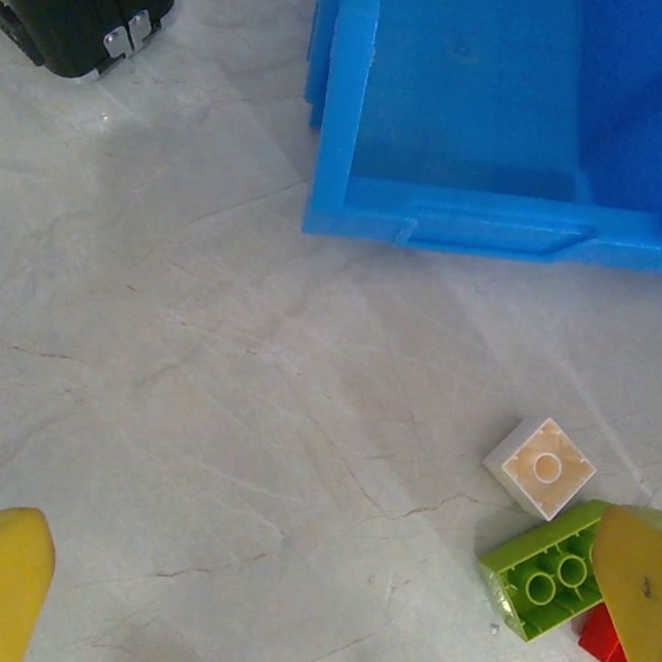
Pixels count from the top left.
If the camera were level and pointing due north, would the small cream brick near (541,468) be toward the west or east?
east
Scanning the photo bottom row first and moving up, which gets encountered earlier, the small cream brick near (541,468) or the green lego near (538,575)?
the green lego
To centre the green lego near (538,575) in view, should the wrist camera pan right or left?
right
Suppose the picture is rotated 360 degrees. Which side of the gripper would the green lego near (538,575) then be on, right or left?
right
